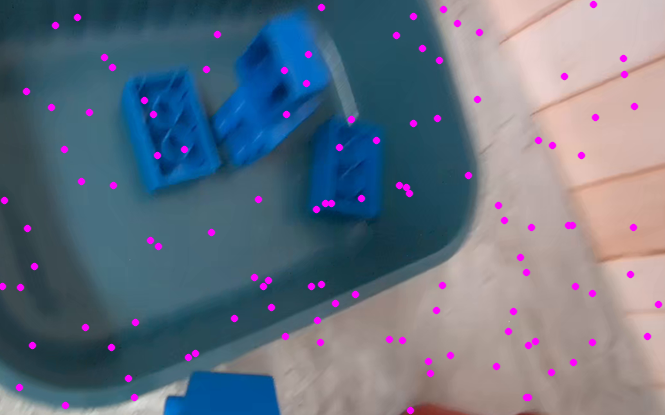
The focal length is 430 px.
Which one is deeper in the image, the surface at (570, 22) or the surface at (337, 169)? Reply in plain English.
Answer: The surface at (570, 22) is the more distant one.
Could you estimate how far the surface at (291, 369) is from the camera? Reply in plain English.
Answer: Approximately 235 millimeters.
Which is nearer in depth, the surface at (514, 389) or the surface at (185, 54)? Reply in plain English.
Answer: The surface at (185, 54), by the look of it.
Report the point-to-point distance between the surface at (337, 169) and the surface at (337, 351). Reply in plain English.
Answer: 98 millimeters
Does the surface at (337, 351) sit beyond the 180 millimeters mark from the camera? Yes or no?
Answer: Yes
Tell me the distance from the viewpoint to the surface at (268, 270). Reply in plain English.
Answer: The depth is 232 millimeters.
